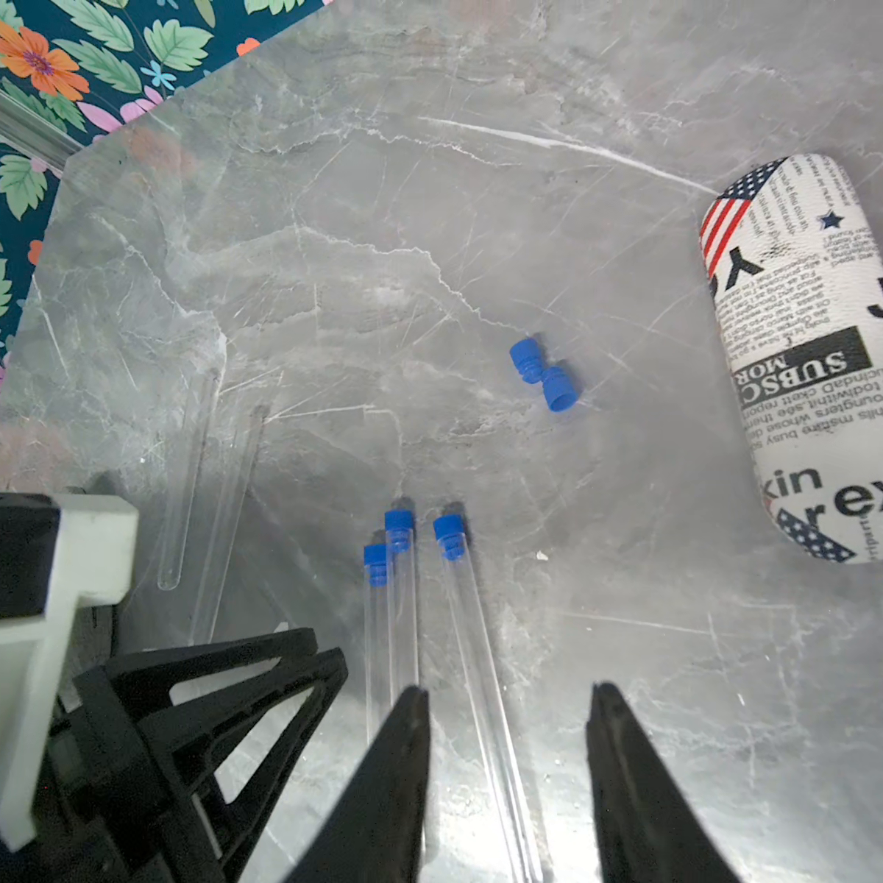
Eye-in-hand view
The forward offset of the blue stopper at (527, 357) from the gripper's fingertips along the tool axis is 19.0 cm.
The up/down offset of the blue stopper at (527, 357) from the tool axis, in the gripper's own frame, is 0.3 cm up.
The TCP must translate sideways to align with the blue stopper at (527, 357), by 1.7 cm right.
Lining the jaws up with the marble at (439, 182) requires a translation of 4.0 cm left and 7.9 cm up.
